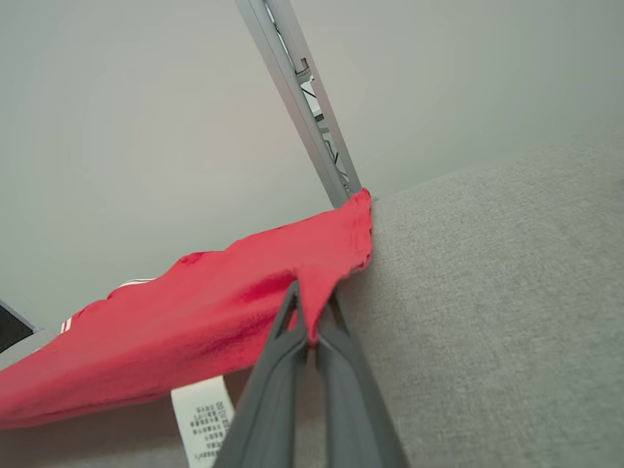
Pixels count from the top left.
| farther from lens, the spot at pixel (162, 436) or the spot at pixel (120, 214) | The spot at pixel (120, 214) |
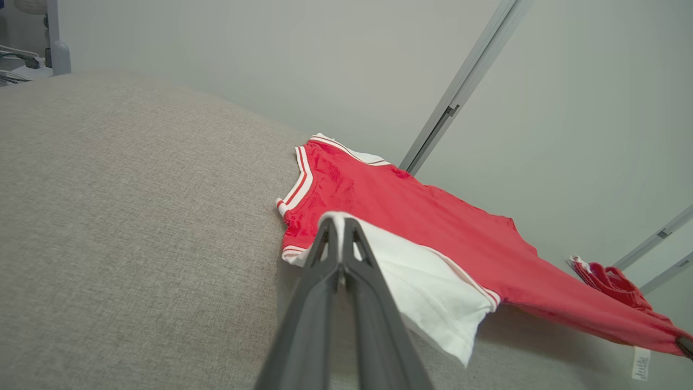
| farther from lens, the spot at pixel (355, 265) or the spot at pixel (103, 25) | The spot at pixel (103, 25) |
